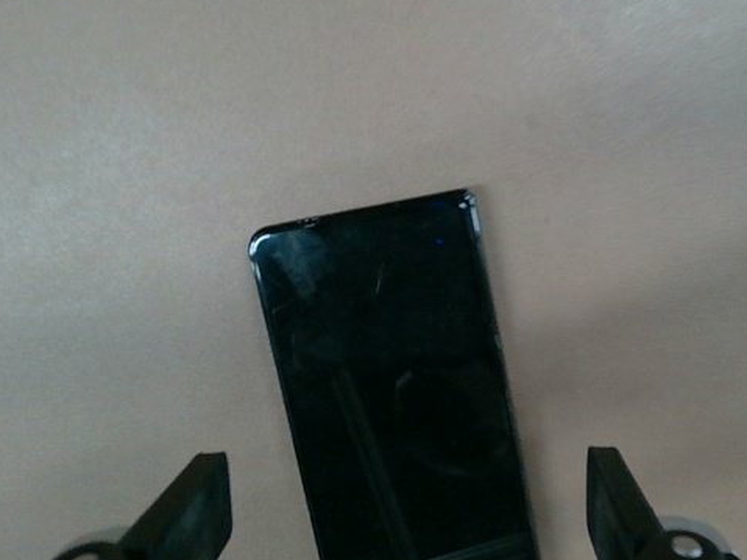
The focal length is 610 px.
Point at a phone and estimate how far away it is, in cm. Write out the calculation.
Position in the image: (376, 303)
Endpoints: (292, 431), (507, 393)
Size in the image = sqrt((507 - 292)**2 + (431 - 393)**2) = 218 px
Physical size ~ 6.9 cm
Depth = focal length * physical size / size in the image = 610 * 6.9 / 218 = 19.3 cm
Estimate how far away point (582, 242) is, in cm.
19.4
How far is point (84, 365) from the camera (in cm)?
19.4
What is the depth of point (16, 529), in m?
0.20
